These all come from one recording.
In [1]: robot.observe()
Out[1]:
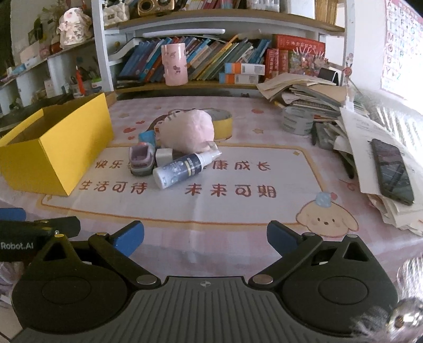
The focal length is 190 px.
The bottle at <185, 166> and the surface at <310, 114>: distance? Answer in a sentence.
Measured in 3D, the distance from the bottle at <185, 166> to the surface at <310, 114> is 355 mm.
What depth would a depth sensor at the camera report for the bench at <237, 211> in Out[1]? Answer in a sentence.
The bench at <237, 211> in Out[1] has a depth from the camera of 260 mm.
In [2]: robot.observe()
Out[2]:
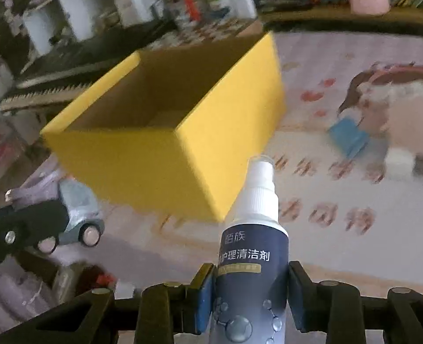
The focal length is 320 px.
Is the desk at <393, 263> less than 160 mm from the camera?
no
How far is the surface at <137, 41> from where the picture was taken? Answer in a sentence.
The z-distance from the camera to the surface at <137, 41> is 870 mm.
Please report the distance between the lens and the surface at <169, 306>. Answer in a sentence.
From the viewpoint of this photo, the surface at <169, 306> is 82 mm away.
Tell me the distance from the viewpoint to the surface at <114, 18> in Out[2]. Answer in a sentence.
The surface at <114, 18> in Out[2] lies at roughly 1153 mm from the camera.
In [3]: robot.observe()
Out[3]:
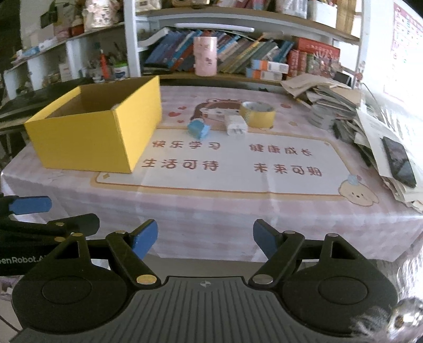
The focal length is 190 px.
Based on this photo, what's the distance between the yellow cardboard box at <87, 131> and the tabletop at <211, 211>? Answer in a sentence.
The yellow cardboard box at <87, 131> and the tabletop at <211, 211> are 228 mm apart.
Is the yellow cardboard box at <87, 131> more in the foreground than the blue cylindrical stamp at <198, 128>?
yes
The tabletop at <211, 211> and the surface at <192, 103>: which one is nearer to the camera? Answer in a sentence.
Looking at the tabletop at <211, 211> and the surface at <192, 103>, what sits nearer the lens is the tabletop at <211, 211>.
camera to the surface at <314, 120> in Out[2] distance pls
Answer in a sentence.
The range from the camera to the surface at <314, 120> in Out[2] is 415 mm.
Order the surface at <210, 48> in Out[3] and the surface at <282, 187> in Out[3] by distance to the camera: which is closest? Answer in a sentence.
Of the surface at <210, 48> in Out[3] and the surface at <282, 187> in Out[3], the shallower in depth is the surface at <282, 187> in Out[3].
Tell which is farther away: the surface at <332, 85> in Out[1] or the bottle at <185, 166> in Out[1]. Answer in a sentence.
Checking the surface at <332, 85> in Out[1] against the bottle at <185, 166> in Out[1], the farther from the camera turns out to be the surface at <332, 85> in Out[1].
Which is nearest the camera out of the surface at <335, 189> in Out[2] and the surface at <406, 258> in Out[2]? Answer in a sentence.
Of the surface at <335, 189> in Out[2] and the surface at <406, 258> in Out[2], the lower depth value goes to the surface at <406, 258> in Out[2].
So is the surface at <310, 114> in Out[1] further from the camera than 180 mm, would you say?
yes
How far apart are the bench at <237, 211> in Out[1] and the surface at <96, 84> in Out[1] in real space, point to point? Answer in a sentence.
The real-world distance between the bench at <237, 211> in Out[1] and the surface at <96, 84> in Out[1] is approximately 888 mm.
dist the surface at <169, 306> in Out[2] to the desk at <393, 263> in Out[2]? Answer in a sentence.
Between the surface at <169, 306> in Out[2] and the desk at <393, 263> in Out[2], the distance is 226 mm.
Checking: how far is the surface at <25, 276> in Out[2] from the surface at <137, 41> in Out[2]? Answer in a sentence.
The real-world distance between the surface at <25, 276> in Out[2] and the surface at <137, 41> in Out[2] is approximately 926 mm.
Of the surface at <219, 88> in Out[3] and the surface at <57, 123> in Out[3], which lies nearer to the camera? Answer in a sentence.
Of the two, the surface at <219, 88> in Out[3] and the surface at <57, 123> in Out[3], the one nearest the camera is the surface at <57, 123> in Out[3].
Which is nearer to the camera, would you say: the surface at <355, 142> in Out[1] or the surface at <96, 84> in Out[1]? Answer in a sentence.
In the comparison between the surface at <355, 142> in Out[1] and the surface at <96, 84> in Out[1], the closer to the camera is the surface at <355, 142> in Out[1].
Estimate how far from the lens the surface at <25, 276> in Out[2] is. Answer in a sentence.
The estimated depth of the surface at <25, 276> in Out[2] from the camera is 1068 mm.
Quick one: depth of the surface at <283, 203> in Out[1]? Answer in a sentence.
The image puts the surface at <283, 203> in Out[1] at a depth of 265 mm.
